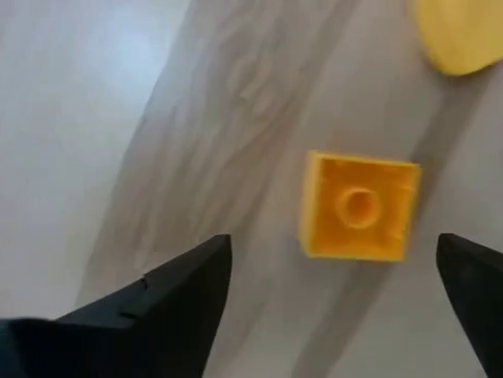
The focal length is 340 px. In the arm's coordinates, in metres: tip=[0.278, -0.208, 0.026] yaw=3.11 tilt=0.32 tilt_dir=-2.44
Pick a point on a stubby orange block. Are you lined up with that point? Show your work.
Stubby orange block: pixel (361, 189)
Where the gripper would land: (334, 251)
Offset right in the image ≈ 0.008 m
Offset up in the image ≈ 0.020 m
Image right, in the arm's axes = (cos(yaw), sin(yaw)) = (cos(3.11), sin(3.11)) = (-1.000, 0.032)
Image up, in the arm's axes = (-sin(yaw), cos(yaw)) = (-0.032, -1.000)
Move = offset right × image right + offset up × image up = 0.008 × (-1.000, 0.032) + 0.020 × (-0.032, -1.000) = (-0.009, -0.020) m
Target = tip + move = (0.278, -0.208) + (-0.009, -0.020) = (0.269, -0.228) m
Length of the move = √((-0.009)² + (-0.020)²) = 0.022 m
Lined up (within 0.02 m)? 0.022 ≥ 0.02, so no
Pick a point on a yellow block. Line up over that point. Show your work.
Yellow block: pixel (475, 30)
Where the gripper would land: (334, 251)
Offset right in the image ≈ 0.042 m
Offset up in the image ≈ 0.068 m
Image right, in the arm's axes = (cos(yaw), sin(yaw)) = (cos(3.11), sin(3.11)) = (-1.000, 0.032)
Image up, in the arm's axes = (-sin(yaw), cos(yaw)) = (-0.032, -1.000)
Move = offset right × image right + offset up × image up = 0.042 × (-1.000, 0.032) + 0.068 × (-0.032, -1.000) = (-0.044, -0.067) m
Target = tip + move = (0.278, -0.208) + (-0.044, -0.067) = (0.234, -0.275) m
Length of the move = √((-0.044)² + (-0.067)²) = 0.080 m
Lined up to begin with (within 0.02 m)? 0.080 ≥ 0.02, so no
